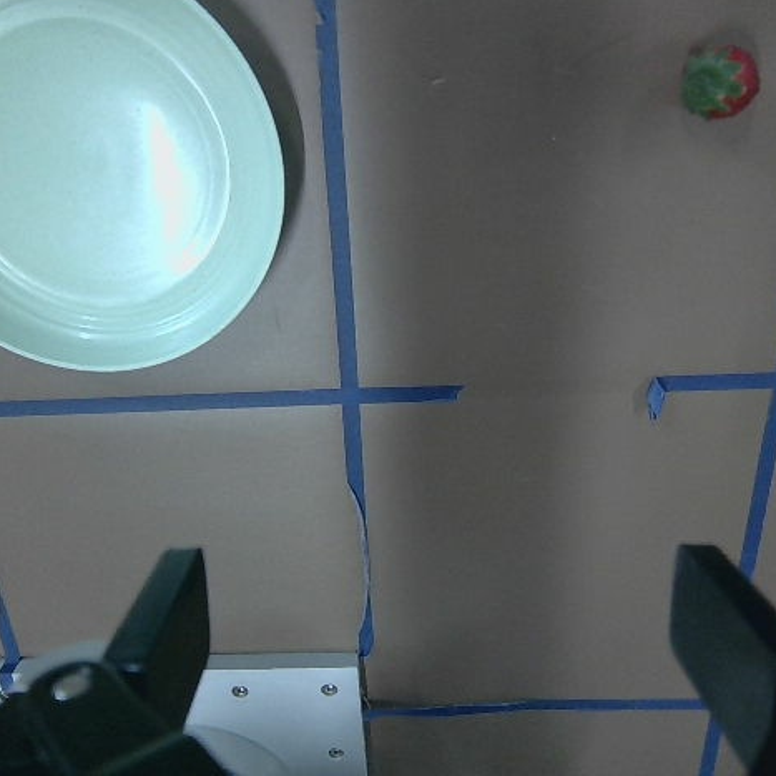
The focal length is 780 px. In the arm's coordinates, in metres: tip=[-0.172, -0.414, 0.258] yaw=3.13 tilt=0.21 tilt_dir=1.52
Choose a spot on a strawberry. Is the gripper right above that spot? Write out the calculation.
Strawberry: pixel (721, 78)
Spot straight below the gripper: (417, 244)
Error right in the image ~ 0.131 m
Error up in the image ~ 0.078 m
Image right, in the arm's axes = (cos(yaw), sin(yaw)) = (cos(3.13), sin(3.13)) = (-1.000, 0.012)
Image up, in the arm's axes = (-sin(yaw), cos(yaw)) = (-0.012, -1.000)
Move = error right * image right + error up * image up = 0.131 * (-1.000, 0.012) + 0.078 * (-0.012, -1.000) = (-0.132, -0.076) m
Goal = tip + move = (-0.172, -0.414) + (-0.132, -0.076) = (-0.304, -0.490) m
Distance to move = sqrt((-0.132)**2 + (-0.076)**2) = 0.152 m
Lined up (within 0.02 m)? 0.152 >= 0.02, so no
